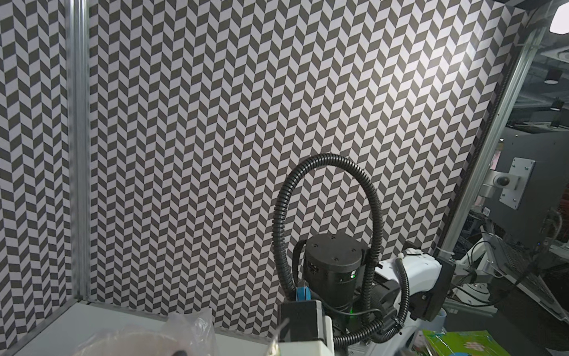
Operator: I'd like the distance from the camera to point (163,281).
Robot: The depth is 72.9 cm.
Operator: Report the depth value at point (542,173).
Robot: Around 56.7 cm.
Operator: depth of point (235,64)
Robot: Its depth is about 62.4 cm.
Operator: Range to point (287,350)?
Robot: Approximately 15.8 cm.
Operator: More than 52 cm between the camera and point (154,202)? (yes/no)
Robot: Yes
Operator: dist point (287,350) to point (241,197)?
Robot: roughly 54.1 cm
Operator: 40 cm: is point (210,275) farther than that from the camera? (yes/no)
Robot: Yes
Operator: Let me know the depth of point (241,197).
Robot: I'd estimate 68.5 cm.
